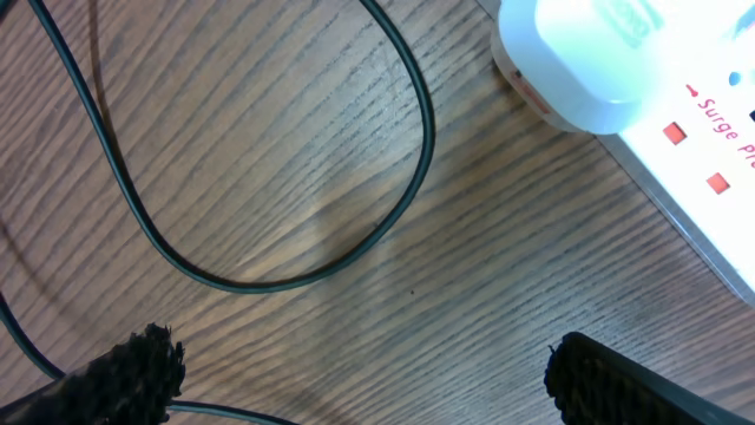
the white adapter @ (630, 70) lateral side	Right
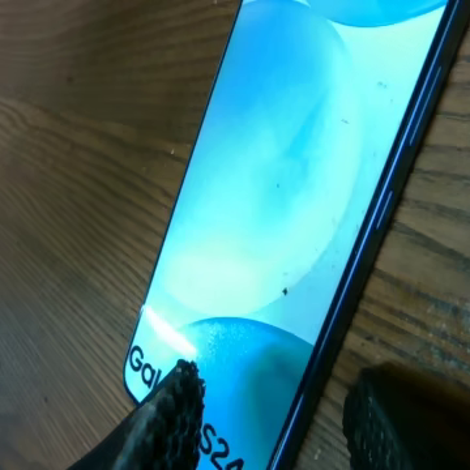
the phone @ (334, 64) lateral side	Right
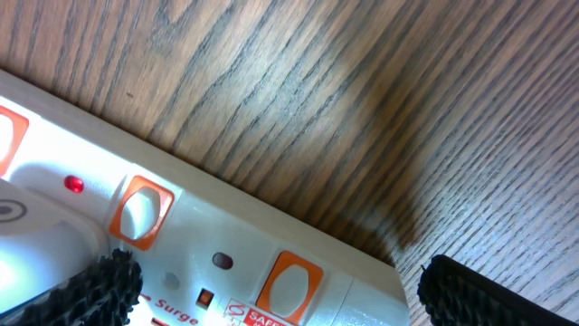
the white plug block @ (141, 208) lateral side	Left
